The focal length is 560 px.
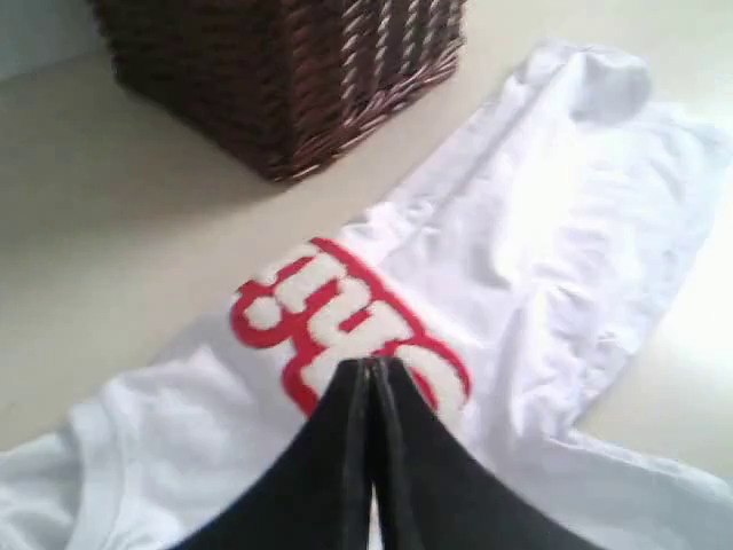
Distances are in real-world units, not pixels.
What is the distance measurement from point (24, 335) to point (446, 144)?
357 mm

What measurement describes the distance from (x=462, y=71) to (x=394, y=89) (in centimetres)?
13.5

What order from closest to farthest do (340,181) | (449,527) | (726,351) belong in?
(449,527)
(726,351)
(340,181)

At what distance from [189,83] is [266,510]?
0.418 meters

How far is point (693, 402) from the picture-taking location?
342mm

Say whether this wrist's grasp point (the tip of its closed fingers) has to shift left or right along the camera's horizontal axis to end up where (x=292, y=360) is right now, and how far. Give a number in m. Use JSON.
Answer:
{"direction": "left", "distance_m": 0.041}

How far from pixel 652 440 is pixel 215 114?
1.218ft

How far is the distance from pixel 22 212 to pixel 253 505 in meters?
0.435

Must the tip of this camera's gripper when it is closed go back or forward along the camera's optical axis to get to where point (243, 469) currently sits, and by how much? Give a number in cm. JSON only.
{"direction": "forward", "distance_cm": 16.9}

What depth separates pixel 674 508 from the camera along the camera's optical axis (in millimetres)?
281

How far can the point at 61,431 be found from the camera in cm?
28.5

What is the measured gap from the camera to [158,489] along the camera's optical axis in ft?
0.915

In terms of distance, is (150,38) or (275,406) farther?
(150,38)

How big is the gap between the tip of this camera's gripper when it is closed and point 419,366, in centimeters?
20.5

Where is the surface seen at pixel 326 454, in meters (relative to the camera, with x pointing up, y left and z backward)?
(-0.029, 0.005, -0.080)

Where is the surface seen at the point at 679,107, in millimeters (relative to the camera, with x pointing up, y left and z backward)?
(141, -313, -565)

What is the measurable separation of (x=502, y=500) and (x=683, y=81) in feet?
2.192

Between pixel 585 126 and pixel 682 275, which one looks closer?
pixel 682 275

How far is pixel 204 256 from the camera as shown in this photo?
0.407 m

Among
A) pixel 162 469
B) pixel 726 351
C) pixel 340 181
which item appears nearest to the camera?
pixel 162 469

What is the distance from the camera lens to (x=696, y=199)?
0.470 m

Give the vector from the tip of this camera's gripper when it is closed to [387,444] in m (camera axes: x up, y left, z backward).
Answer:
(0.003, -0.002, 0.035)

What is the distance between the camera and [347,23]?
38.9 cm

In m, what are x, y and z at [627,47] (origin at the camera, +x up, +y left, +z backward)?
(0.232, -0.302, -0.655)

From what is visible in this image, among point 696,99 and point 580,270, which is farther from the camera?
point 696,99

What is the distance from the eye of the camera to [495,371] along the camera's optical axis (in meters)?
0.359

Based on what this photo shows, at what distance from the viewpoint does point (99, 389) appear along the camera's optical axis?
33.4 cm
